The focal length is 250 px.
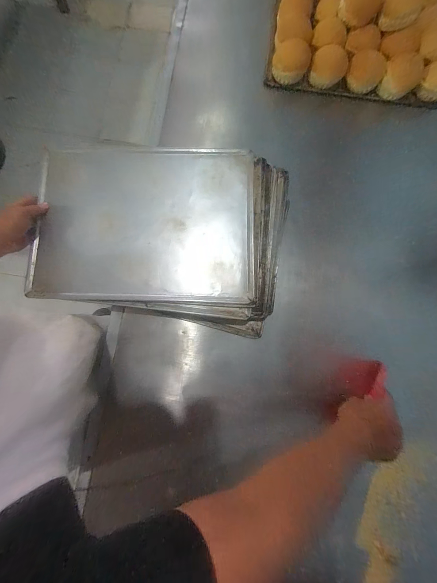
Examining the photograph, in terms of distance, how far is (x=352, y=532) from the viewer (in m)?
0.517

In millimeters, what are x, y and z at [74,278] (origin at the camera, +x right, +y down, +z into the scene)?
(-292, -29, 480)

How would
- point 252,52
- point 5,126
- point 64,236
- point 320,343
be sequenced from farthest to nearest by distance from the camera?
point 5,126, point 252,52, point 320,343, point 64,236

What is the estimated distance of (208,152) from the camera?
518 mm

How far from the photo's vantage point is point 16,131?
1.328 metres

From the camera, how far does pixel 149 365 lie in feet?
1.724

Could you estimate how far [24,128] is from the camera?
1361 mm

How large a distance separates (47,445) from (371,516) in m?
0.602

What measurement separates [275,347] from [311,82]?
2.178ft

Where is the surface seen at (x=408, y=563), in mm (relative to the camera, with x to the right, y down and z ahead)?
(340, 490, 531)

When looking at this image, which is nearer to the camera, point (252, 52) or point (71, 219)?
point (71, 219)

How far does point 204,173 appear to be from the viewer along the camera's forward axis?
515mm

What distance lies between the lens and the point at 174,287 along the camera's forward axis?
1.627 feet

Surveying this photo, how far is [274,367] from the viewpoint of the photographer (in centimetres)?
53.4

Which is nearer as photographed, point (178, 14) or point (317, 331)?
point (317, 331)

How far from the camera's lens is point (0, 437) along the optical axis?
189 millimetres

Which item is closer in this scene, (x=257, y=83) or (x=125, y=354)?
(x=125, y=354)

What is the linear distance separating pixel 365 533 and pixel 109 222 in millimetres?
769

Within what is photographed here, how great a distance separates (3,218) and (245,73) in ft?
2.213

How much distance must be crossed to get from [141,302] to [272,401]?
328 mm

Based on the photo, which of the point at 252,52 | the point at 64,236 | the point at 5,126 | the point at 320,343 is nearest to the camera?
the point at 64,236

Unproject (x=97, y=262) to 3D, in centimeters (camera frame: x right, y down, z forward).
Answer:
(-25.1, -6.1, 49.0)
